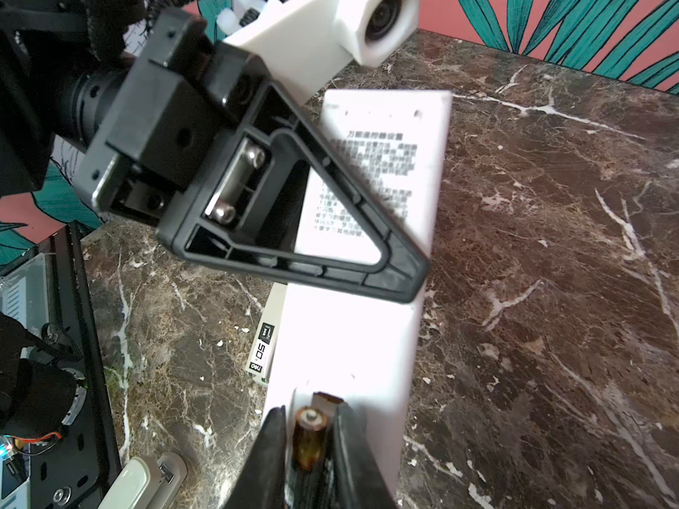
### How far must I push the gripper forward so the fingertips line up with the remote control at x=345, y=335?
The approach depth from the fingertips to the remote control at x=345, y=335 is about 1.7 centimetres.

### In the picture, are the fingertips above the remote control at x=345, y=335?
No.

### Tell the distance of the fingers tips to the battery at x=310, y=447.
The gap from the gripper tips to the battery at x=310, y=447 is around 1.5 centimetres.

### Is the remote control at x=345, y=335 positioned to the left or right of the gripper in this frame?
In this image, the remote control at x=345, y=335 sits on the gripper's right.

